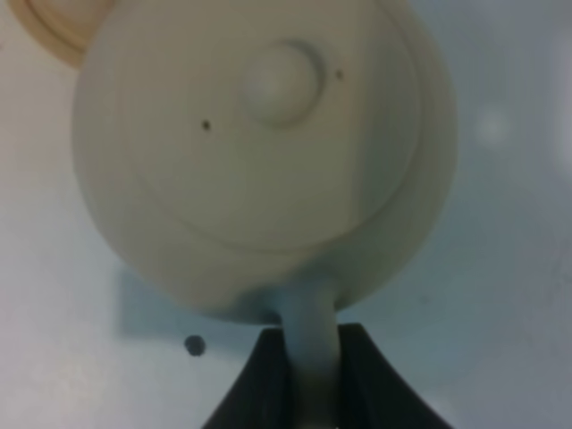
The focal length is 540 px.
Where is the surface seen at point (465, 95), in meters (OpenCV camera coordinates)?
(0.057, -0.039, 0.177)

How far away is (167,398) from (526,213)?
12.8cm

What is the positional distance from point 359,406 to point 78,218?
0.110m

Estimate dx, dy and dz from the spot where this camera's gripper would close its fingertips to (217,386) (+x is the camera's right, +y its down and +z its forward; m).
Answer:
(-0.024, 0.023, 0.049)

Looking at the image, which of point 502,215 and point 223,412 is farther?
point 502,215

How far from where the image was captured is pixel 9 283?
0.162m

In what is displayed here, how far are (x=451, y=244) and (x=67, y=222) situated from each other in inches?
4.69

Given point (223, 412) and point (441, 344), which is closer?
point (223, 412)

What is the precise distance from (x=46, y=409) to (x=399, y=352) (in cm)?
10.9

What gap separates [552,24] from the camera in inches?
7.10

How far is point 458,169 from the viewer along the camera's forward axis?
17.7cm

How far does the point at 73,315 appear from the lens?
16.4cm

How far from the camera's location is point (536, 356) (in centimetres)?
18.3

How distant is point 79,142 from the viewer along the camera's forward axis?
0.161 m

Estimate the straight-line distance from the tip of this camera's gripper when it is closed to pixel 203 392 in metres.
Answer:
0.062

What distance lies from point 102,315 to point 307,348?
0.284ft

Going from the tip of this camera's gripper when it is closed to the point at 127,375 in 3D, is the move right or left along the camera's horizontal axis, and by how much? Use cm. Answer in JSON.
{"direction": "left", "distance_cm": 5.1}

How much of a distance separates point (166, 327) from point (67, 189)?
51 millimetres

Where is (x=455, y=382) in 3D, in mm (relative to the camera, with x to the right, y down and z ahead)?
(55, 54, 179)

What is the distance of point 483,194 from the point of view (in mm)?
177

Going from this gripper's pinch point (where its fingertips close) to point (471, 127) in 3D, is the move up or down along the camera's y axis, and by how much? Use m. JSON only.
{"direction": "up", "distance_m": 0.058}

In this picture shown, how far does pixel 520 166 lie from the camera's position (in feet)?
0.589

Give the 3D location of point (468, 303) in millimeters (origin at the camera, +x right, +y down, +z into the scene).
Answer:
(58, 28, 177)

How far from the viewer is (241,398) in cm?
8.8
